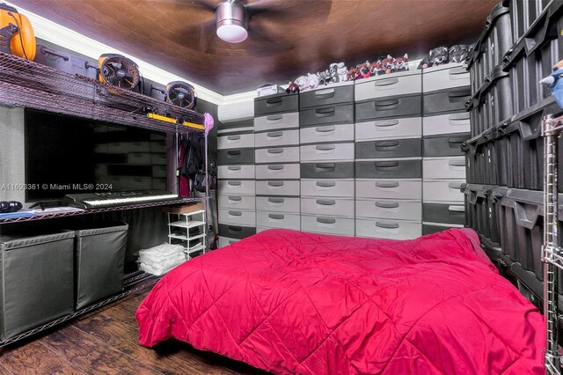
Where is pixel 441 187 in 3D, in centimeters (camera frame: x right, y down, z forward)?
(137, 0, 222)

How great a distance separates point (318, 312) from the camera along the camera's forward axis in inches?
40.0

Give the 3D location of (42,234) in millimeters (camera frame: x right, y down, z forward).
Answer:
(-1467, 289, 1594)

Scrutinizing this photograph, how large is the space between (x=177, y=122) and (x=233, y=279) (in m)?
1.90

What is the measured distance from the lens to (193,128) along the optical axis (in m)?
2.78

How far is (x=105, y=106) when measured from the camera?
2232 millimetres

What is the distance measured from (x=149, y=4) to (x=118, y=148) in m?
1.18

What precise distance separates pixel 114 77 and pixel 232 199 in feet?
5.63

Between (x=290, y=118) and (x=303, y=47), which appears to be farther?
(x=290, y=118)

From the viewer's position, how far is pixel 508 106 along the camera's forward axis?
46.3 inches

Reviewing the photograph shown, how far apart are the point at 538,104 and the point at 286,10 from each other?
149cm

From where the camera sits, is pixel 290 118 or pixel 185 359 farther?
pixel 290 118

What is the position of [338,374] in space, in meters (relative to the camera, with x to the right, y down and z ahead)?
(0.21, 0.69, 0.96)

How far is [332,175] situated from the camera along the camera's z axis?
2646 millimetres

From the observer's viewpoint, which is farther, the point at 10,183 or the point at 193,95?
the point at 193,95

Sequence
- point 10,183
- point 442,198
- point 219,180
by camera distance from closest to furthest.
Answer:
point 10,183
point 442,198
point 219,180

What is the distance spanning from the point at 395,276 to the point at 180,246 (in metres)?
2.20

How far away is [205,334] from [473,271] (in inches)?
48.1

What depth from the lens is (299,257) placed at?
1534mm

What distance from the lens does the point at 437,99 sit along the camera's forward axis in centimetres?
221

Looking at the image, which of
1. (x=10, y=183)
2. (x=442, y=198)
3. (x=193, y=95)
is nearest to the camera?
(x=10, y=183)

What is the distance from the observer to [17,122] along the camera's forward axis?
1801 mm

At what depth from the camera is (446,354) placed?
0.83 meters
